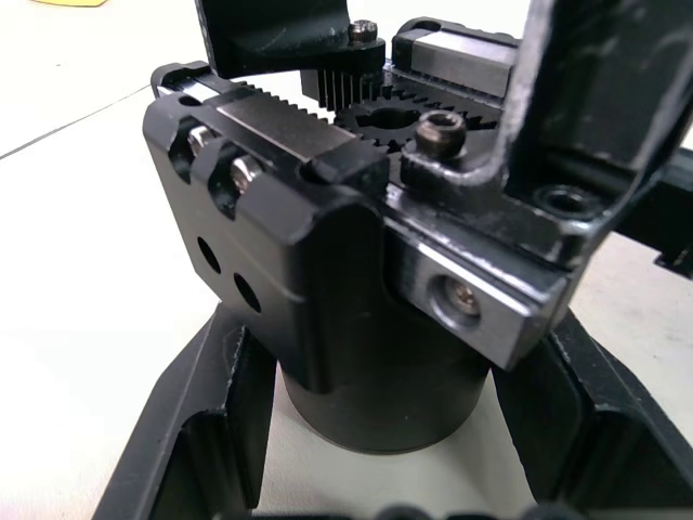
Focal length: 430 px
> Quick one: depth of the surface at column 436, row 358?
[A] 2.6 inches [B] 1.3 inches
[A]
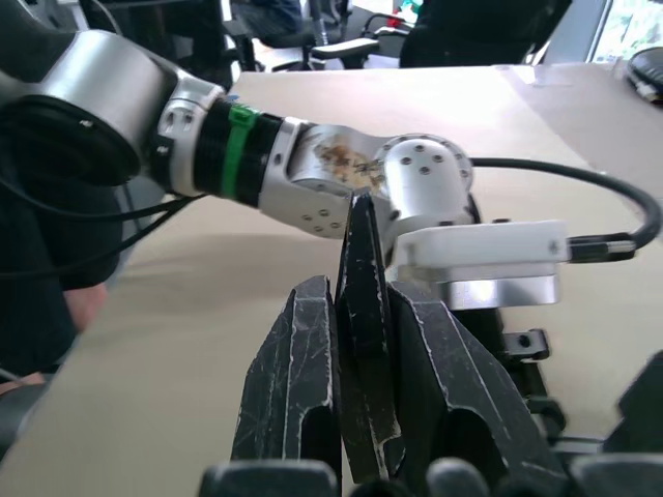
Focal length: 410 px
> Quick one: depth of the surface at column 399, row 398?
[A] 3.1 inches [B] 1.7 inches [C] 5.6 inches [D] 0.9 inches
[A]
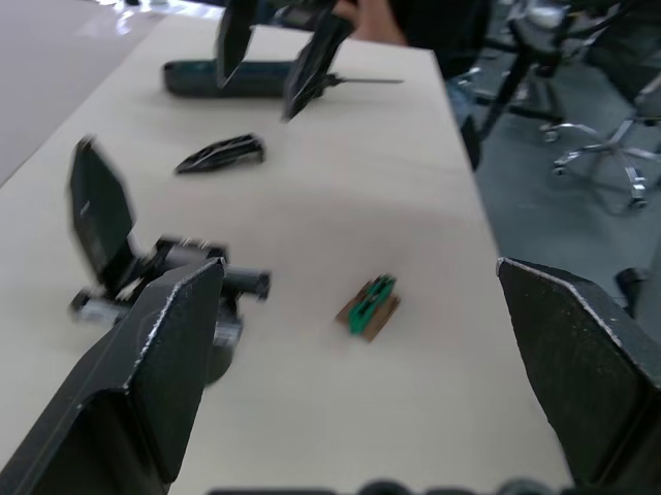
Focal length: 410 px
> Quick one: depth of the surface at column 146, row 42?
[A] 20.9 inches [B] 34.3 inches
[A]
